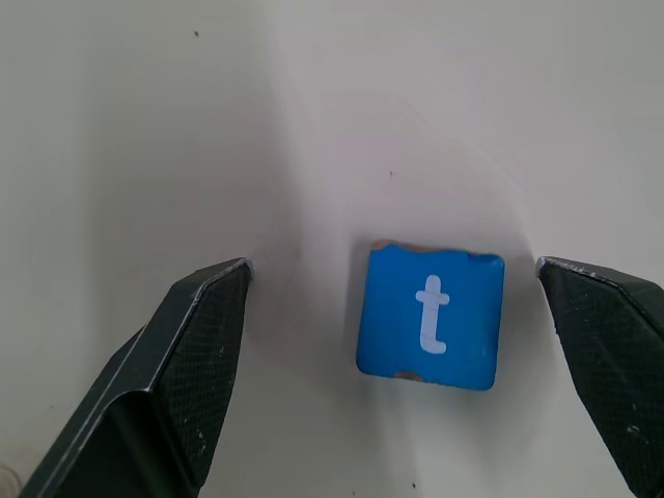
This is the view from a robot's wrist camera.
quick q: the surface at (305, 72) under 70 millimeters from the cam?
No

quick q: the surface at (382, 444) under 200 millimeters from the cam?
Yes

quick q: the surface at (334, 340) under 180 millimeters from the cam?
Yes

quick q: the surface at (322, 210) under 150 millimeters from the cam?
Yes

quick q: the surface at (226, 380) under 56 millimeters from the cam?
No

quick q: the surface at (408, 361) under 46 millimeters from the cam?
No

